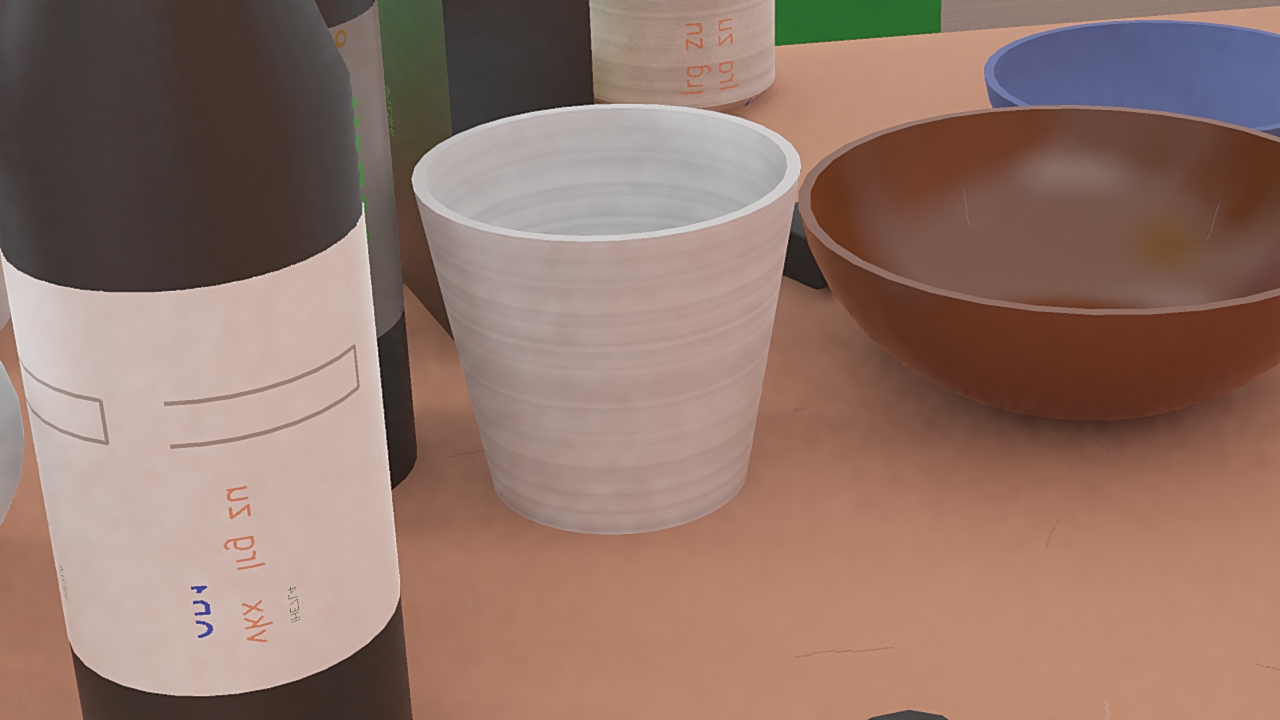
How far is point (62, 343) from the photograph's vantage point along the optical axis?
1.132 feet

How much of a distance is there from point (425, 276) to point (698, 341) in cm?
15.4

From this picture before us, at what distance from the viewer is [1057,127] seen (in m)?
0.605

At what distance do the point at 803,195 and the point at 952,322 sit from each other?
71mm

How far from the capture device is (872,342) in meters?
0.580

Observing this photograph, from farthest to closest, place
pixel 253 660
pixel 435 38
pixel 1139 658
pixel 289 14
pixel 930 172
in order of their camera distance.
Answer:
pixel 930 172 > pixel 435 38 > pixel 1139 658 > pixel 253 660 > pixel 289 14

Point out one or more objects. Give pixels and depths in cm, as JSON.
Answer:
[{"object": "bowl", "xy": [1059, 245], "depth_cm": 60.2}]

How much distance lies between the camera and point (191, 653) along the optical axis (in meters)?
0.365

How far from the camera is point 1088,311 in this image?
48.1 centimetres

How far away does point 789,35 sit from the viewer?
9.248 feet

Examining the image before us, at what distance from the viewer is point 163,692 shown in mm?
370

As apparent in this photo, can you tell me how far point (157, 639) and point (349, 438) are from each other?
0.047 metres

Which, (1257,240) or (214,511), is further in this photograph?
(1257,240)

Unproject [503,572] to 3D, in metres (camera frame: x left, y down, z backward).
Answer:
(0.030, 0.047, -0.479)

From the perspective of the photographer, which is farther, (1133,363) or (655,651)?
(1133,363)

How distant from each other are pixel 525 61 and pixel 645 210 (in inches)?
2.14

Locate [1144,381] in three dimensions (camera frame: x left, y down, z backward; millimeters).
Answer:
(-115, 5, -495)

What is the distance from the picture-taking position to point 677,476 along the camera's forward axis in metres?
0.487
